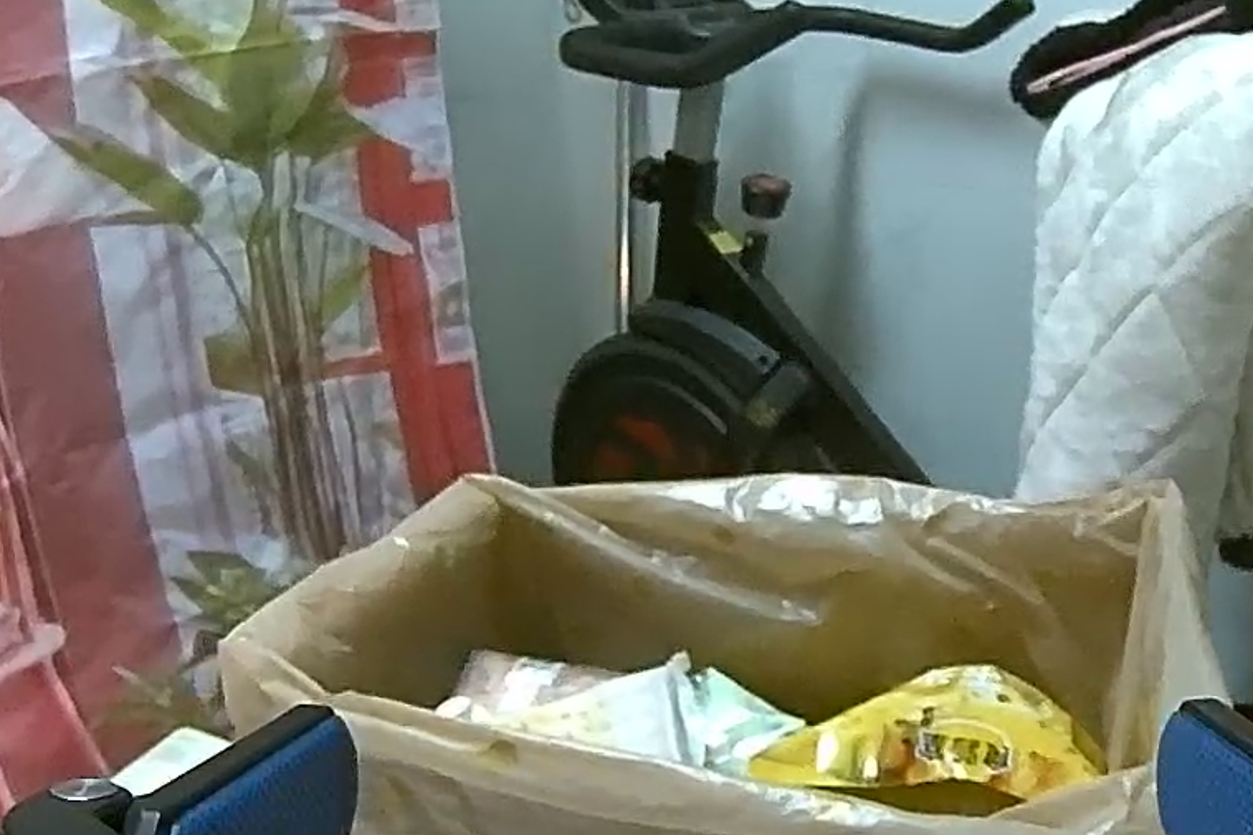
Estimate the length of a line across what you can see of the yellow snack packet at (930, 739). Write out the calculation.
Physical size ≈ 11.7 cm
Opposite edges: (752, 758), (1078, 724)
Size in the image = sqrt((1078 - 752)^2 + (758 - 724)^2) = 328 px
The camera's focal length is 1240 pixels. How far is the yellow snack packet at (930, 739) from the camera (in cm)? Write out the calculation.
Depth = focal length * physical size / size in the image = 1240 * 11.7 / 328 = 44.2 cm
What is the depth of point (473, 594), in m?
0.525
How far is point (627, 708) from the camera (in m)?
0.417
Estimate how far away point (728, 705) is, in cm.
50.2
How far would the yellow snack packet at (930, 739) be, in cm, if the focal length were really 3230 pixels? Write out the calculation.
Depth = focal length * physical size / size in the image = 3230 * 11.7 / 328 = 115.2 cm
